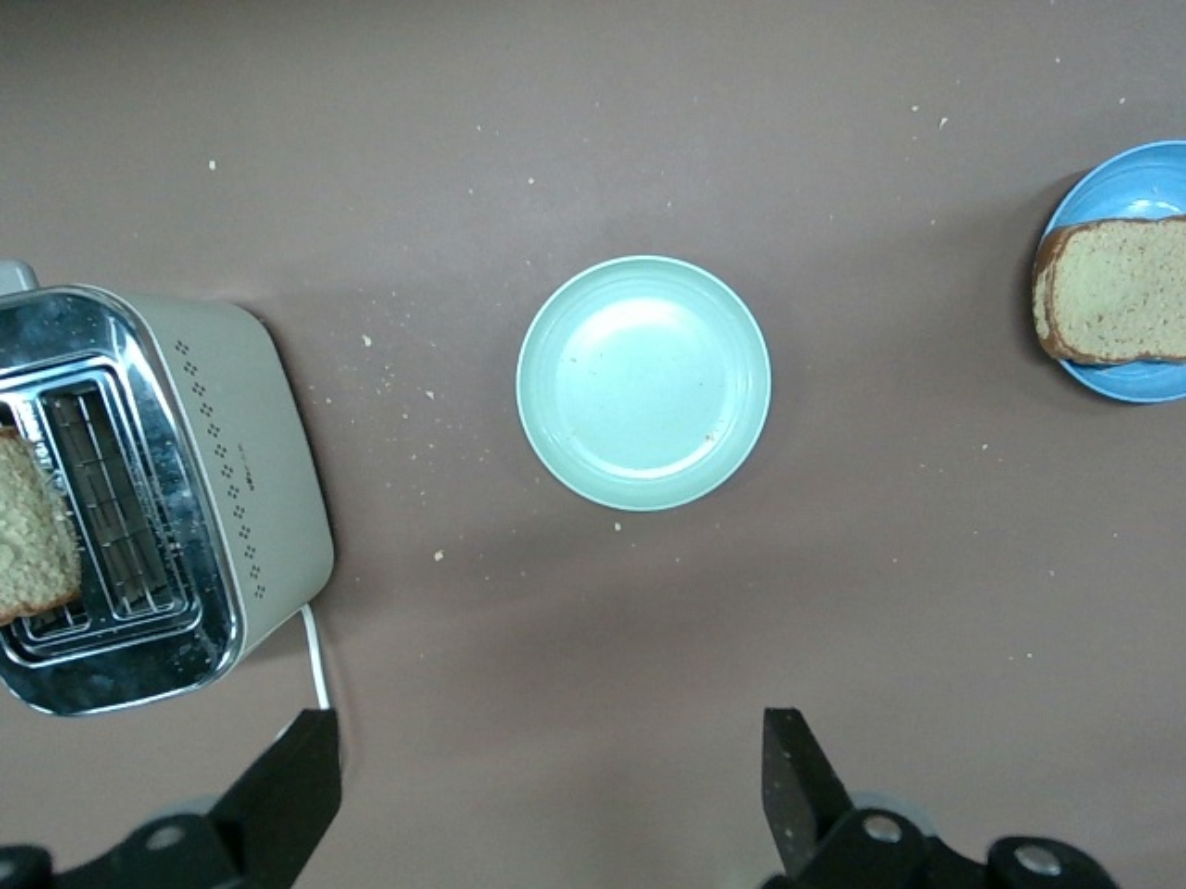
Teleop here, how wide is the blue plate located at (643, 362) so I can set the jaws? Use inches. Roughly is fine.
About 8 inches.

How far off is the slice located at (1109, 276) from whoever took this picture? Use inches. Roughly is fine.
About 21 inches.

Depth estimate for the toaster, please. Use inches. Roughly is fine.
About 16 inches.

